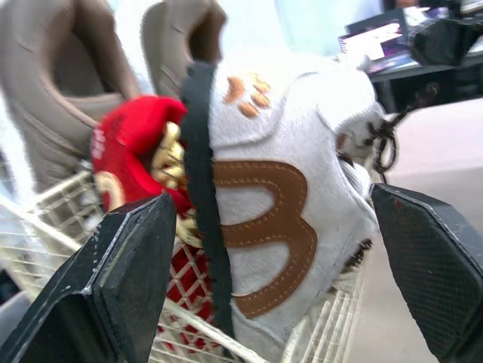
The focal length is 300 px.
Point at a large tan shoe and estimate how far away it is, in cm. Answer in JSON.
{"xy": [49, 113], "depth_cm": 16.3}
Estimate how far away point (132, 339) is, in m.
0.06
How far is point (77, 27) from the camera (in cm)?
18.6
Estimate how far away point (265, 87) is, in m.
0.11
